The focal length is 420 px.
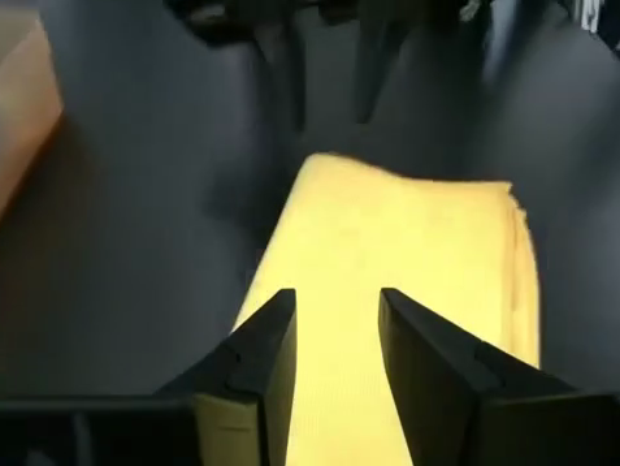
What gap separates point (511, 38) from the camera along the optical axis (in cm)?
45.1

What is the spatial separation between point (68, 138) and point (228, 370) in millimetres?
309

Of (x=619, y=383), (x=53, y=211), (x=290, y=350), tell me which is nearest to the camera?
(x=290, y=350)

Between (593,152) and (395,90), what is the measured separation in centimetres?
16.8

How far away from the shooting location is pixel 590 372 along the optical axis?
0.749 feet

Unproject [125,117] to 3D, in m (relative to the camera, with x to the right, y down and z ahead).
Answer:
(-0.144, -0.090, 0.326)

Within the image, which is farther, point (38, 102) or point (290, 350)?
point (38, 102)

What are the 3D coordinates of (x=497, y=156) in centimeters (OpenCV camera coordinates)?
(14.6, -5.9, 33.1)

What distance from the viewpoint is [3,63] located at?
0.248 m

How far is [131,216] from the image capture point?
26.9 cm

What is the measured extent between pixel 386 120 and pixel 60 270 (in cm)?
26.1

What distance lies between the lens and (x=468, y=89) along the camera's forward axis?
1.262 ft

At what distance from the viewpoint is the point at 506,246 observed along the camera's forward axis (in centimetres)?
25.5

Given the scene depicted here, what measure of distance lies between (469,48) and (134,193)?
0.354 m

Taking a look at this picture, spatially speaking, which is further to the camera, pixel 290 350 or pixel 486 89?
pixel 486 89

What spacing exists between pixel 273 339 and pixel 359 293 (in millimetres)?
167

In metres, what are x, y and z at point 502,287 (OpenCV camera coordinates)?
(0.110, 0.031, 0.241)

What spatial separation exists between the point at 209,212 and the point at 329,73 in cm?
18.9

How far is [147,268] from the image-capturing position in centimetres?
24.7

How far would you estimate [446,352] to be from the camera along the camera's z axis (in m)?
0.071

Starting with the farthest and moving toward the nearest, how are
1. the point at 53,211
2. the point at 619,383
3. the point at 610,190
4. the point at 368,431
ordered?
the point at 610,190
the point at 53,211
the point at 619,383
the point at 368,431

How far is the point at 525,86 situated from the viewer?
39.4 centimetres

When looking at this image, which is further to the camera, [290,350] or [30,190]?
[30,190]
